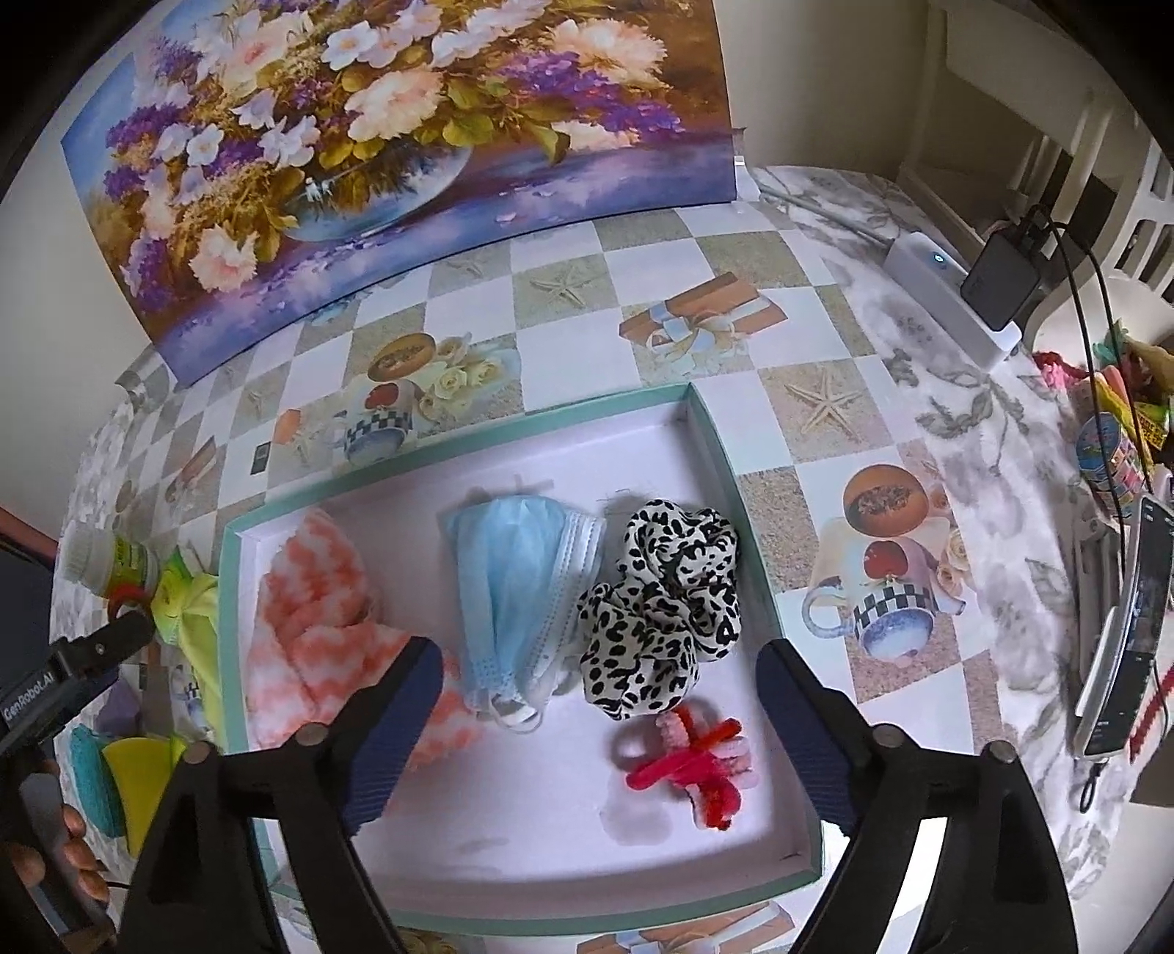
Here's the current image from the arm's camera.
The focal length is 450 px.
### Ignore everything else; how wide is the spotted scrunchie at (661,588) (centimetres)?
Just about 5.4 cm.

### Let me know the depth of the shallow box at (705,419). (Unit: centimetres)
19.8 cm.

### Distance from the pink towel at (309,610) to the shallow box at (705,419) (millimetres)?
Straight line: 199 mm.

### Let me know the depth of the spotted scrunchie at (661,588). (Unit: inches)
It's roughly 7.0 in from the lens.

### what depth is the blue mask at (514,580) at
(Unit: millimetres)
About 186 mm.

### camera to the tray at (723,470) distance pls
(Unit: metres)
Depth: 0.191 m.

